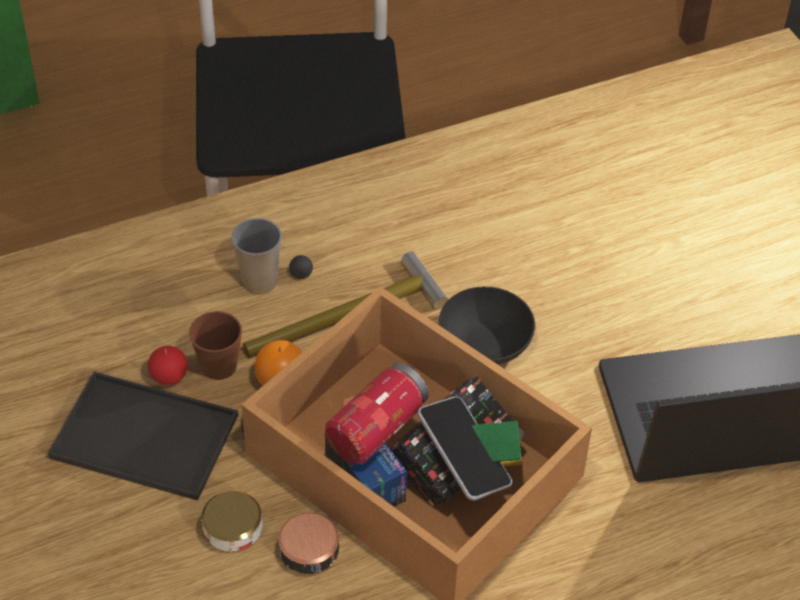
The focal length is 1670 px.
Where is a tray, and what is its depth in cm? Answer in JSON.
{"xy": [144, 435], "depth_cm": 249.0}
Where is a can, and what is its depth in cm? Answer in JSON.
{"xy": [308, 543], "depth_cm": 233.5}
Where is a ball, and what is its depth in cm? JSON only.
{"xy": [301, 267], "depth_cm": 267.3}
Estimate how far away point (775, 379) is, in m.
2.569
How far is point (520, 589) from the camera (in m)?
2.333
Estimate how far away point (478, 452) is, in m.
2.355
